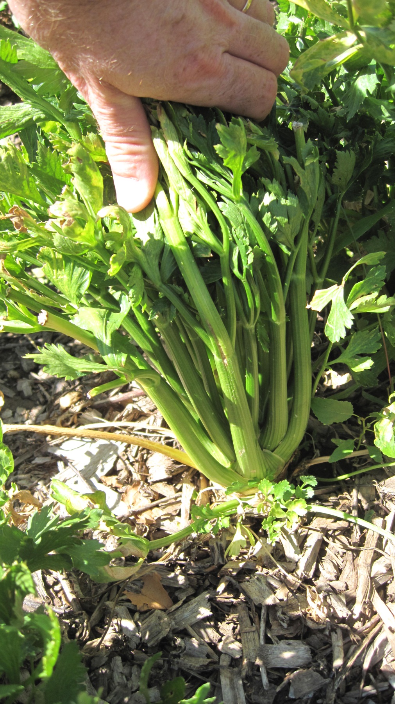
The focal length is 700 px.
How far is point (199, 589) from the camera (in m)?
0.47
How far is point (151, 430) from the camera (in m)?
0.56
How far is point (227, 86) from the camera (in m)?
0.42
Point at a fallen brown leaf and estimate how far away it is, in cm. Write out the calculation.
Location: (150, 594)
Edges: (124, 593), (168, 594)
Apparent span = √((168 − 124)² + (594 − 593)²) = 44 px
True span ≈ 2.9 cm
Distance from the camera = focal length × true span / apparent span = 700 × 2.9 / 44 = 46.1 cm
